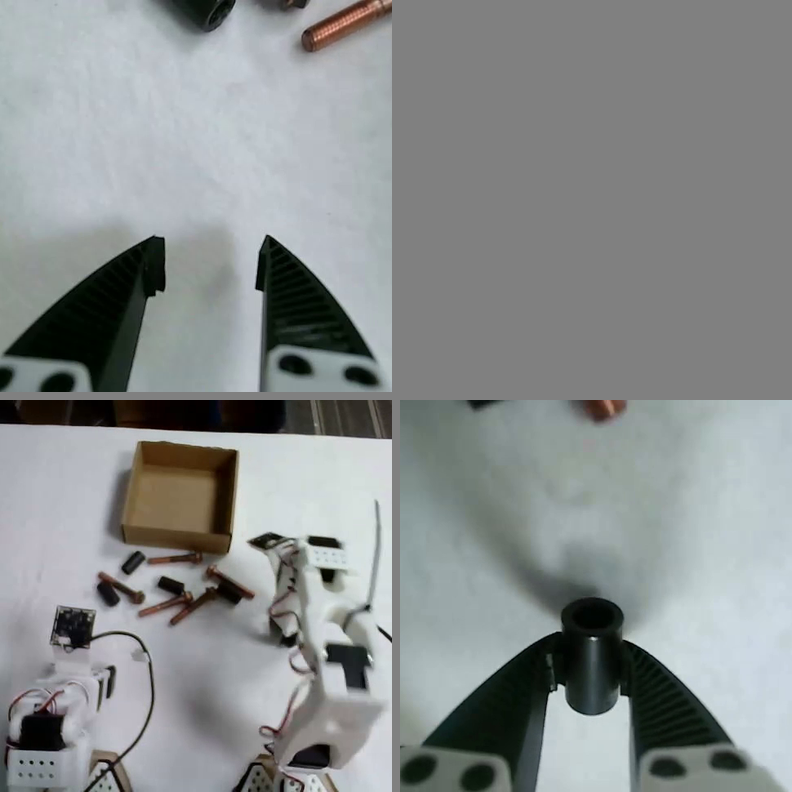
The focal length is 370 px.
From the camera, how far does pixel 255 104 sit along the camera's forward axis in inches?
5.78

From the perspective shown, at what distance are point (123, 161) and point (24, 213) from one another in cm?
4.3

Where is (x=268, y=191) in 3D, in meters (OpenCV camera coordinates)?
(0.028, -0.002, 0.141)

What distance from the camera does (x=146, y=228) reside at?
140 millimetres

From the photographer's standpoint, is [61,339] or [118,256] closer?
[61,339]

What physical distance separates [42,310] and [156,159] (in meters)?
0.072

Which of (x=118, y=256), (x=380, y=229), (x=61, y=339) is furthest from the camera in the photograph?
(x=380, y=229)

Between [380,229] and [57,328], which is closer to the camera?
[57,328]

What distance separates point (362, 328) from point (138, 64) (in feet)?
0.430

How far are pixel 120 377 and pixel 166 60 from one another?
117mm

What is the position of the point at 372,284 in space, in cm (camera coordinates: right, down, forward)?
(6.3, 3.2, 13.6)

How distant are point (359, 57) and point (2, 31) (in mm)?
147

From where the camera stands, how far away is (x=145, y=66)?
0.492 ft

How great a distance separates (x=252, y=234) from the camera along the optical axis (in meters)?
0.139

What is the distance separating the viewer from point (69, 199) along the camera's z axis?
0.143 metres

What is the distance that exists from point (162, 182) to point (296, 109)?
6.0 cm

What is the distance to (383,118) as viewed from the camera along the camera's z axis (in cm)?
14.5

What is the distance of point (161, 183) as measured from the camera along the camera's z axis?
14.3cm

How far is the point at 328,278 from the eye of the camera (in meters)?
0.136

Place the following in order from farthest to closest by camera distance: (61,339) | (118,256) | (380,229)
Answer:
(380,229) > (118,256) > (61,339)

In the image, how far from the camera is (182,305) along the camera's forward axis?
136mm

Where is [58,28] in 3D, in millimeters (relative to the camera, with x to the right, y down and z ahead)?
(-57, -71, 154)
